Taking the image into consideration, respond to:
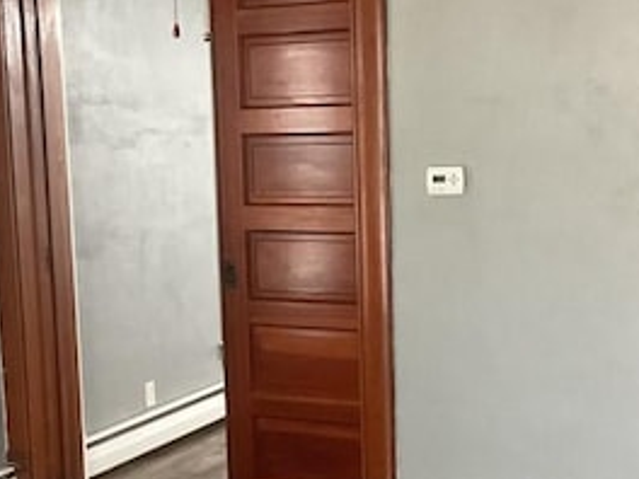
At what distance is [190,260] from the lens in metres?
5.87

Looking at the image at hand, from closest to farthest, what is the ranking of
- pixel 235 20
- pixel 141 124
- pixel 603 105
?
pixel 603 105
pixel 235 20
pixel 141 124

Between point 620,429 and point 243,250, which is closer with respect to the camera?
point 620,429

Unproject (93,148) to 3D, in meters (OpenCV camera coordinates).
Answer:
(-0.95, -0.38, 5.20)

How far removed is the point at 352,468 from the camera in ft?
13.8

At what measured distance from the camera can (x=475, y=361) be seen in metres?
3.82

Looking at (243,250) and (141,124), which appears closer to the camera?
(243,250)

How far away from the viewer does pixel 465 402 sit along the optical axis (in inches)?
152

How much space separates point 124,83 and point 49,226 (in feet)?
3.03

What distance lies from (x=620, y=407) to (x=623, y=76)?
969mm

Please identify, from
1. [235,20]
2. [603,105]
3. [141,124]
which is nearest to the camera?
[603,105]

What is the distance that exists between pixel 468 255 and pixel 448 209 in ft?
0.51

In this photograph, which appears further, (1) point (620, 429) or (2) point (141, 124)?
(2) point (141, 124)

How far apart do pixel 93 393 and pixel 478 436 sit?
6.50ft

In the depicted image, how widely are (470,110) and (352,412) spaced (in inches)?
44.8

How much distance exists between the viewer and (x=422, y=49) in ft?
12.5

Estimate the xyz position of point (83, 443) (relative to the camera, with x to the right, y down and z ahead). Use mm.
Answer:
(-956, 830, 4950)

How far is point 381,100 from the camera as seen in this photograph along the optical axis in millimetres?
3882

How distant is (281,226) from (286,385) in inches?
22.3

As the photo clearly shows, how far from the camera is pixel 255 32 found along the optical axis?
4207 mm

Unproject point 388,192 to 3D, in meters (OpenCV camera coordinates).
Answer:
(0.22, -0.15, 3.90)

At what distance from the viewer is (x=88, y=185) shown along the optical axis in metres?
5.18

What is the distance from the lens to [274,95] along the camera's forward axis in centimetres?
420
